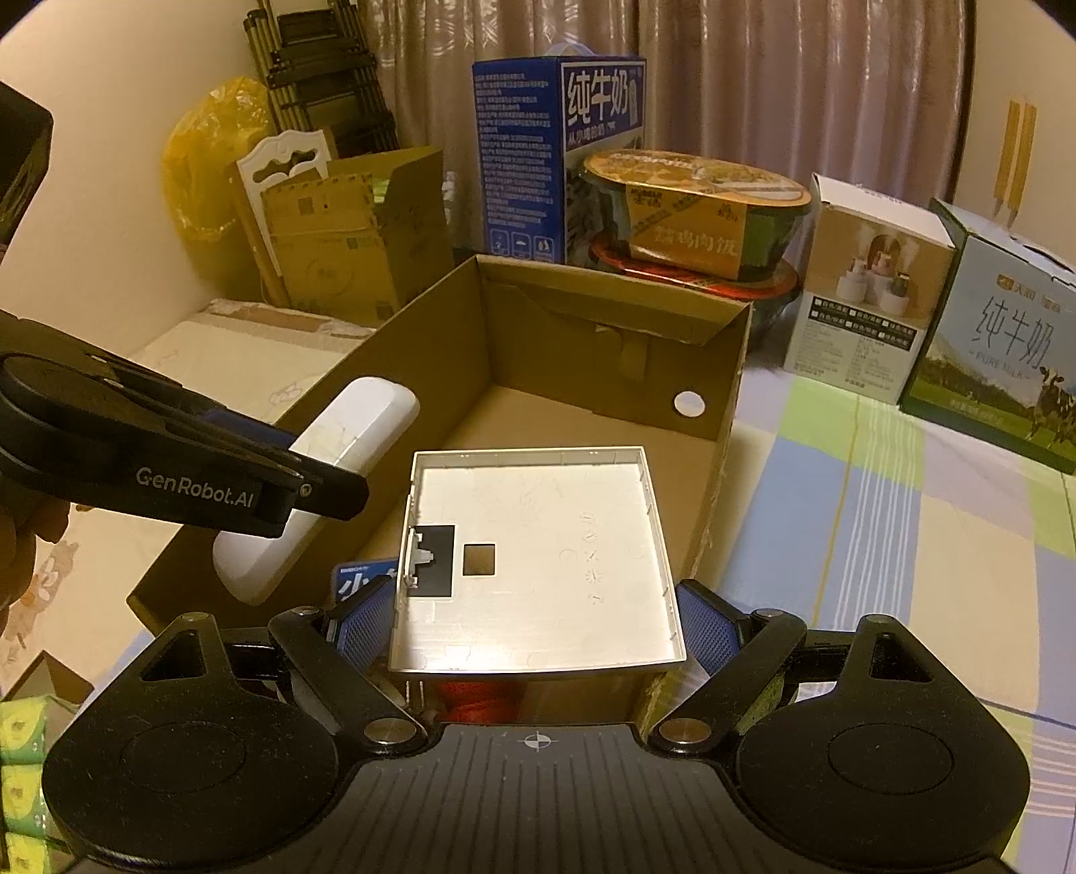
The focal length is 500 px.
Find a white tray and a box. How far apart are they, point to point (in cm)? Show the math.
White tray: at (577, 593), depth ~ 14.3 cm
Box: at (879, 262), depth ~ 33.2 cm
Offset across the image ~ 35.2 cm
Depth offset = 33.2 - 14.3 = 18.9 cm
Distance = sqrt(offset across the image**2 + depth offset**2) = sqrt(35.2**2 + 18.9**2) = 40.0 cm
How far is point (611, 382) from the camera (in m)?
0.389
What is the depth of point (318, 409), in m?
0.262
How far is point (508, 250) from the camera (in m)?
0.485
